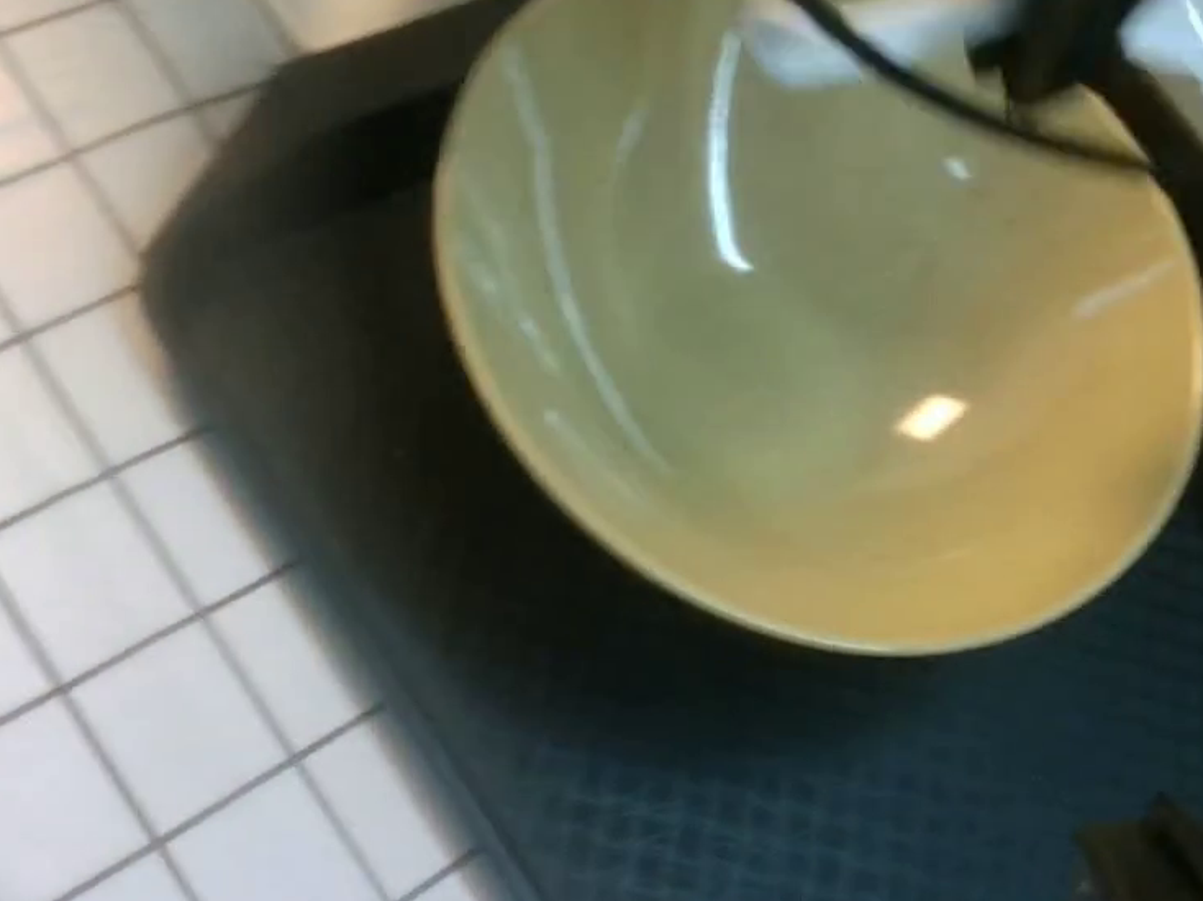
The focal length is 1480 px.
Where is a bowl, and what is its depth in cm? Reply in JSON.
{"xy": [813, 353], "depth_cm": 46.2}
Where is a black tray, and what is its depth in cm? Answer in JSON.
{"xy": [844, 842], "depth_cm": 42.1}
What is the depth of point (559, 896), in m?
0.394
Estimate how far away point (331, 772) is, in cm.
39.3
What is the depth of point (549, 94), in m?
0.412
